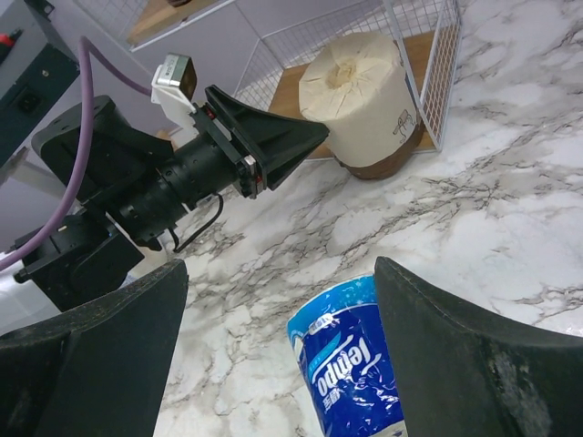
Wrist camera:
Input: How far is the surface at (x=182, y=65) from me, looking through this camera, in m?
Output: 0.350 m or so.
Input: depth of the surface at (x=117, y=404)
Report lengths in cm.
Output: About 9.2 cm.
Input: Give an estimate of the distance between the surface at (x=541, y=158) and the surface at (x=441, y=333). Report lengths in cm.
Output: approx 34.9 cm
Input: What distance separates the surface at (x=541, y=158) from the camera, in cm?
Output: It's roughly 34.8 cm from the lens.
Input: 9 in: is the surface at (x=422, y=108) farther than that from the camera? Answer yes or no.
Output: yes
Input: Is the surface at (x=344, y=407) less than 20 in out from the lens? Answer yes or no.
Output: yes
